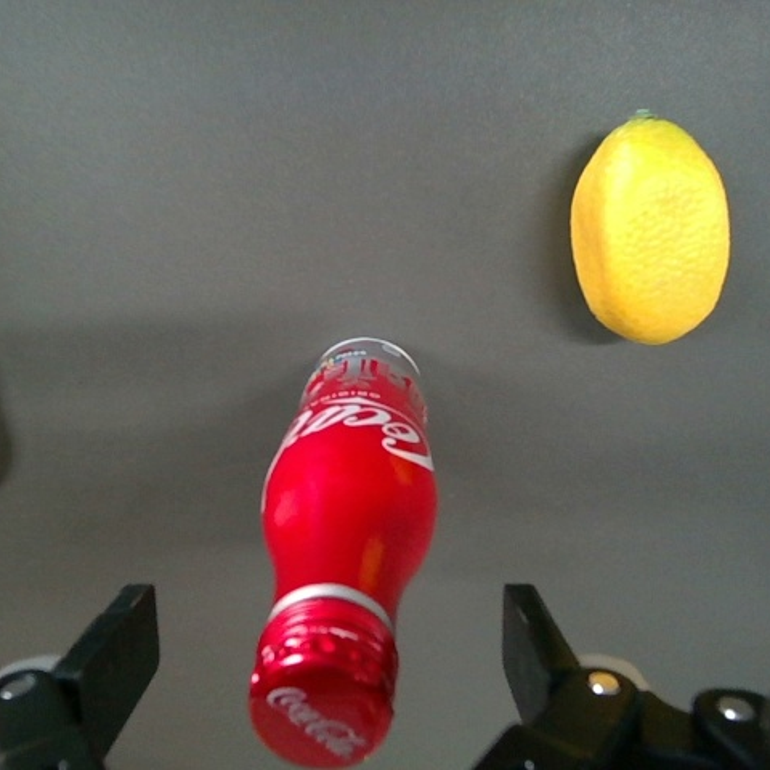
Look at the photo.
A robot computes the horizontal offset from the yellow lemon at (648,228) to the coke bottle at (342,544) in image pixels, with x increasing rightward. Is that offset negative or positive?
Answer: negative
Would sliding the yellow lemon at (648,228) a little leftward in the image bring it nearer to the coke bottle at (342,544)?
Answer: yes
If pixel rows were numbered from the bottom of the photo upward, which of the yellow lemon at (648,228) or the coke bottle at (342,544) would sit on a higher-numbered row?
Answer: the yellow lemon
